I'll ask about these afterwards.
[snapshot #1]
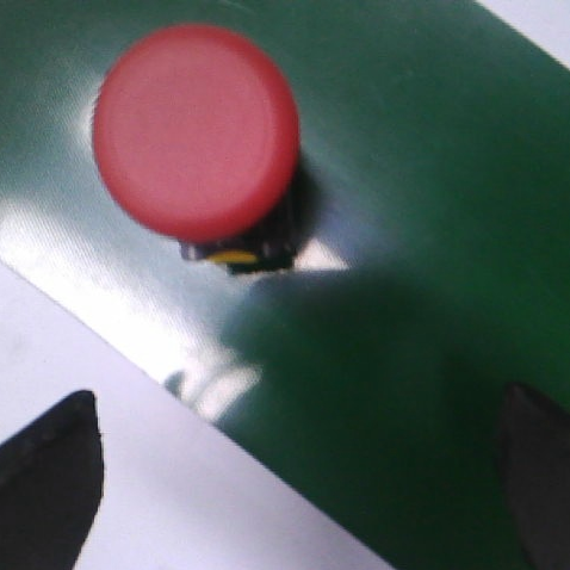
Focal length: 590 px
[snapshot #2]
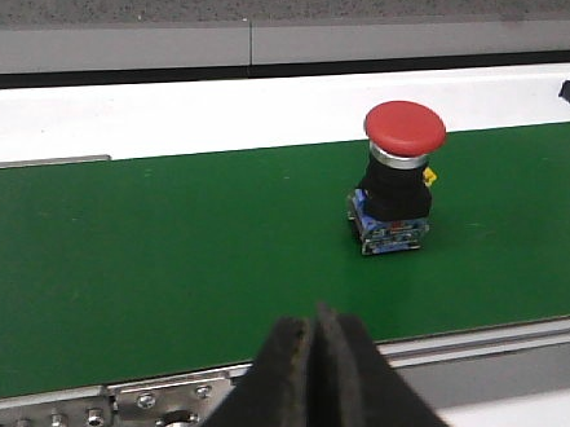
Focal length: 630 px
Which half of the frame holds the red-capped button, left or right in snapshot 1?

Left.

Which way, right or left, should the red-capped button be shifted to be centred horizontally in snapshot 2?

Left.

